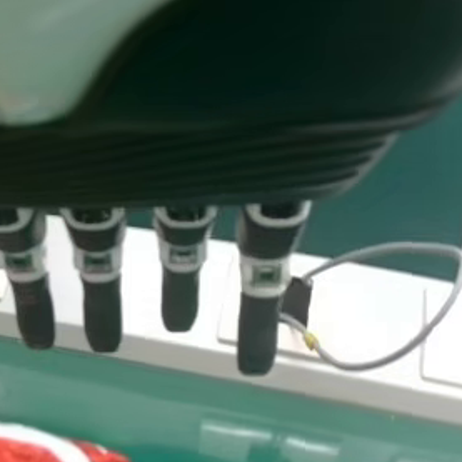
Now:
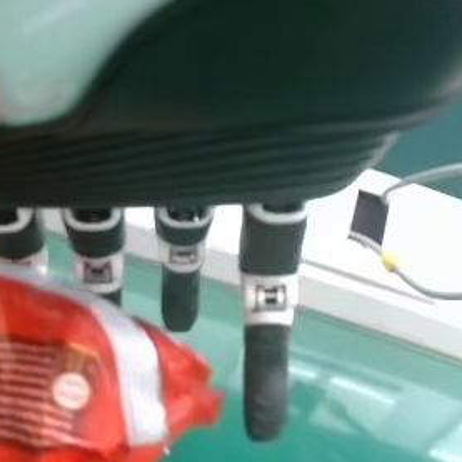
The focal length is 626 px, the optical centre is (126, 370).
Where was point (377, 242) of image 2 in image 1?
[303, 322]
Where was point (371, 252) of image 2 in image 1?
[297, 332]
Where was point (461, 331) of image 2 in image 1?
[381, 386]
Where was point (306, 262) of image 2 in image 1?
hidden
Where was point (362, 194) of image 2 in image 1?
[289, 280]
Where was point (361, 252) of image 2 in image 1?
[290, 332]
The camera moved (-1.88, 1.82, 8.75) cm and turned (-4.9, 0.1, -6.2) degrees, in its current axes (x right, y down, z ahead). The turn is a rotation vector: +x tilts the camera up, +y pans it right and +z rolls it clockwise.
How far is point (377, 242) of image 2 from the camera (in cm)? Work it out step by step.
Match in image 1: (303, 322)
Lens distortion: too large to triangulate
Estimated depth ≈ 37.1 cm
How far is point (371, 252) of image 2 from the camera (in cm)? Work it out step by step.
Match in image 1: (297, 332)
Lens distortion: too large to triangulate
Estimated depth ≈ 36.9 cm
